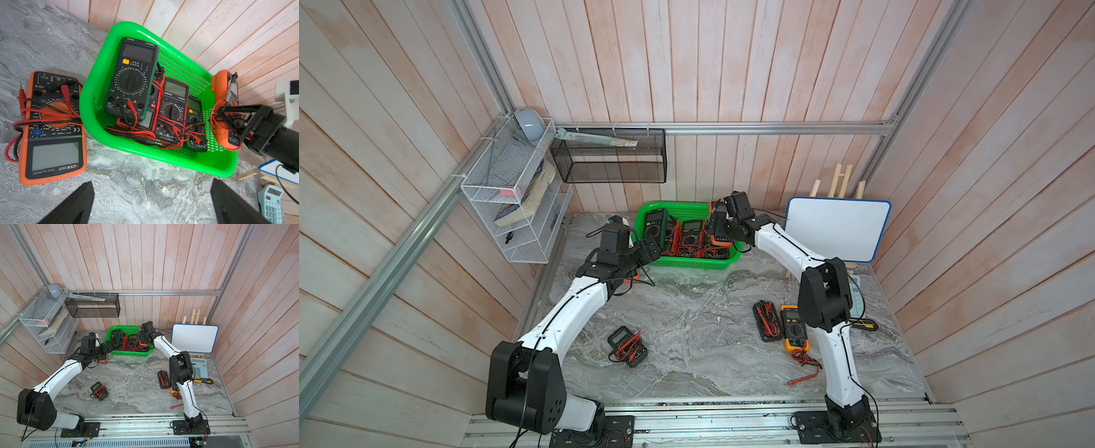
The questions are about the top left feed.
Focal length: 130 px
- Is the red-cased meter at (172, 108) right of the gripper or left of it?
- Pretty sure it's right.
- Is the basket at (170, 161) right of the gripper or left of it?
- Pretty sure it's right.
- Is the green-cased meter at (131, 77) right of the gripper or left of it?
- Pretty sure it's left.
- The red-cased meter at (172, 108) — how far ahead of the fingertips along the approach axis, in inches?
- 9.2in or so.
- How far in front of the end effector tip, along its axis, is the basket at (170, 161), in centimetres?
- Around 9.8cm to go.
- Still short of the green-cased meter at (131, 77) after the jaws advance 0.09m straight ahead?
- Yep
